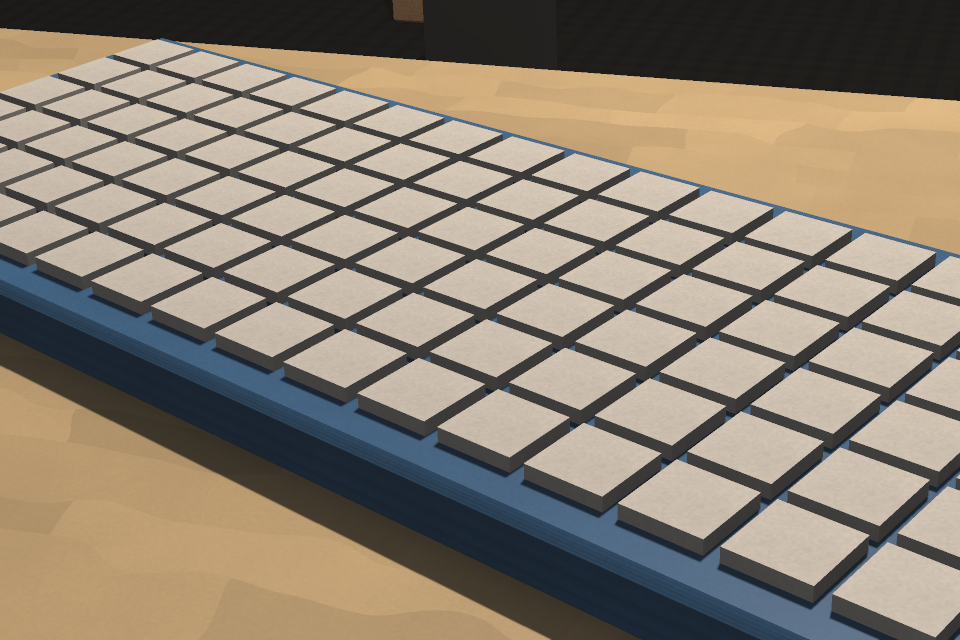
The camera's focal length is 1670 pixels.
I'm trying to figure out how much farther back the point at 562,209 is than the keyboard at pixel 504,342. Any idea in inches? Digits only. 2.2
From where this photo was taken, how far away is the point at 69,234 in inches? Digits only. 14.2
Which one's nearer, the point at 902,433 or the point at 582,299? point at 902,433
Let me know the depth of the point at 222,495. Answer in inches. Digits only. 11.7
